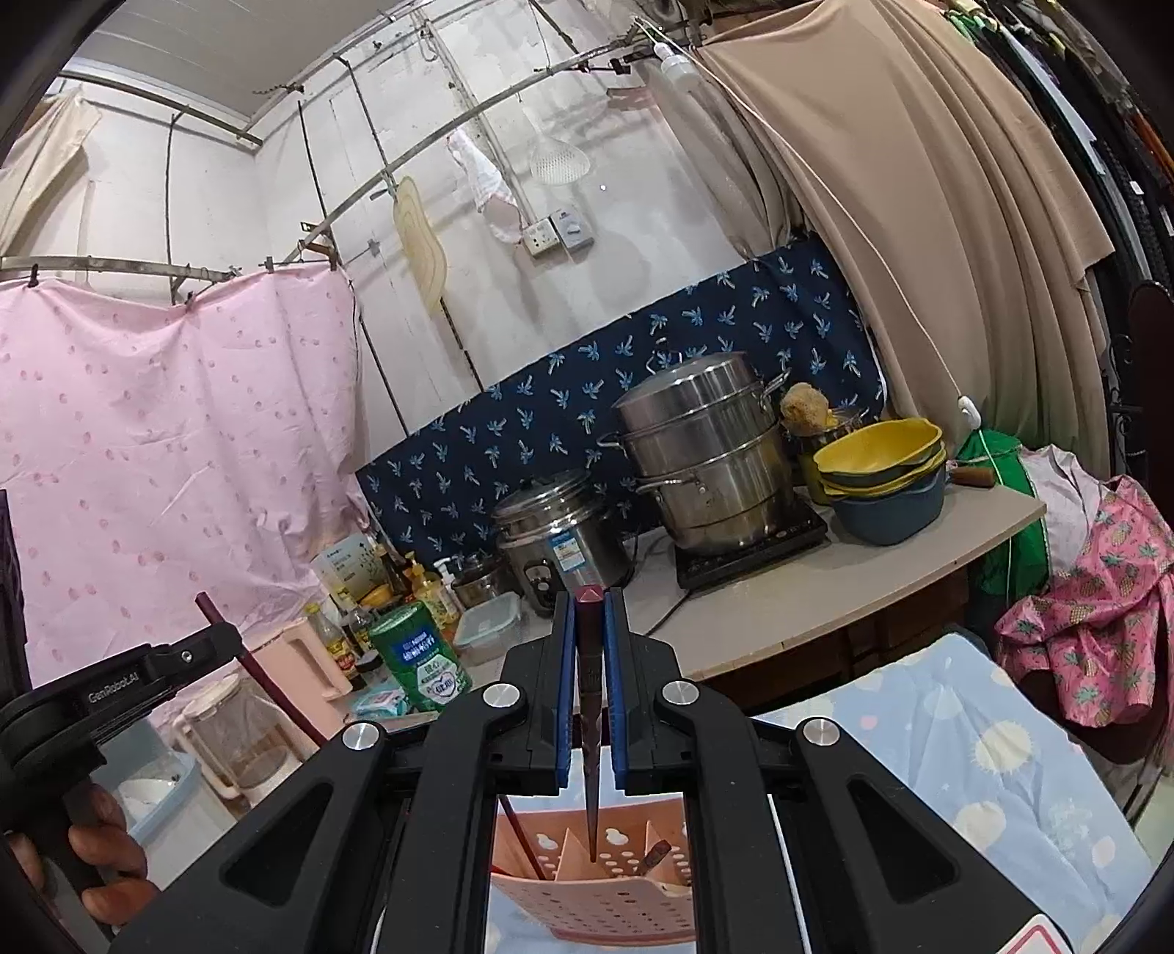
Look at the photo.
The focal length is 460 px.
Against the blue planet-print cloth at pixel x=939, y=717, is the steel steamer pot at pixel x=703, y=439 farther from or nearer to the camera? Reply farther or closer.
Farther
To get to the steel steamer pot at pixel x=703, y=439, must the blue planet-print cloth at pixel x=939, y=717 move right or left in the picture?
Left
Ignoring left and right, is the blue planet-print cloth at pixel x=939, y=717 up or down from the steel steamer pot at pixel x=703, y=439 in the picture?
Down
